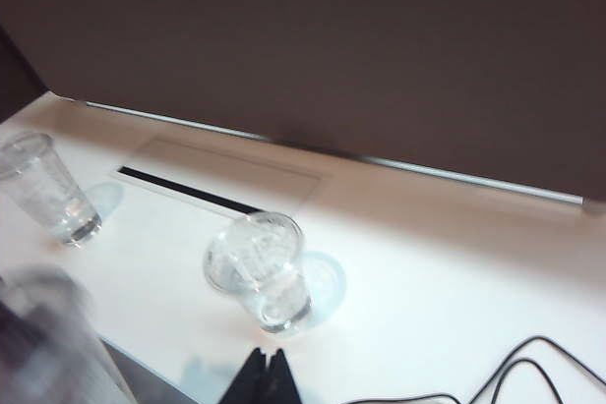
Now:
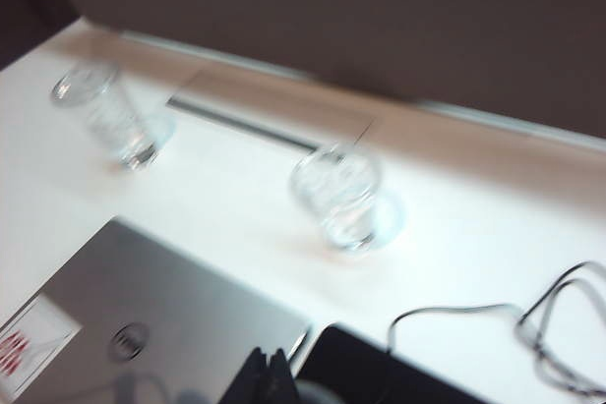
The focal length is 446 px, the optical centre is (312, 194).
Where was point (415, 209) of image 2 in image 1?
[356, 279]
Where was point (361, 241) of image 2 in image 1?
[289, 320]
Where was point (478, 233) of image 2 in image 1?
[421, 305]
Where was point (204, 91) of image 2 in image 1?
[156, 158]
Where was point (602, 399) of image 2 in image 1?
out of view
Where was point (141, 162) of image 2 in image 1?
[79, 239]
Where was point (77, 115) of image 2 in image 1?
[6, 191]
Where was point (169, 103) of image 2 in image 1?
[120, 172]
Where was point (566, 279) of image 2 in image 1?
[512, 360]
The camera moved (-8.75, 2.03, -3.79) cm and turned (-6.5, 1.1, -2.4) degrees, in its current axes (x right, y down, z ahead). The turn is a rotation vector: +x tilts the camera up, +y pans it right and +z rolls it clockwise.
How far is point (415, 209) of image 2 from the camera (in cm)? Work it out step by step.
In image 1: (356, 279)
Lens distortion: small
Without the rotation = (356, 279) rotated by (6.5, -1.1, 2.4) degrees = (344, 229)
Parallax in x = 344 - 415 = -71 px
Pixels from centre = 344 - 312 = 32 px
Depth = (focal length * move right - pixels from centre * move ahead) / parallax = (446 * (-8.75) - 32 * (-3.79)) / (-71) = (-3902.5 - (-121.28)) / (-71) = -3781.22 / (-71) = 53.3 cm
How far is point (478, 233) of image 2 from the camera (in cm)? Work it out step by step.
In image 1: (421, 305)
Lens distortion: small
Without the rotation = (421, 305) rotated by (6.5, -1.1, 2.4) degrees = (406, 256)
Parallax in x = 406 - 478 = -72 px
Pixels from centre = 406 - 312 = 94 px
Depth = (focal length * move right - pixels from centre * move ahead) / parallax = (446 * (-8.75) - 94 * (-3.79)) / (-72) = (-3902.5 - (-356.26)) / (-72) = -3546.24 / (-72) = 49.3 cm
